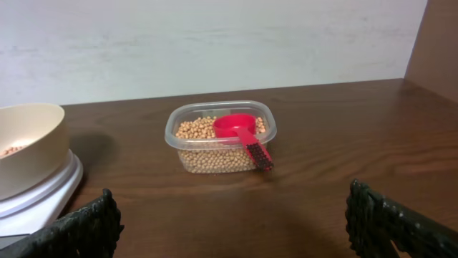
gripper lateral delta to the bowl near (32, 127) - Left: 30.6 cm
required lateral move for the scale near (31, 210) - Left
the scale ahead of fingertips along the tool axis - 14.1 cm
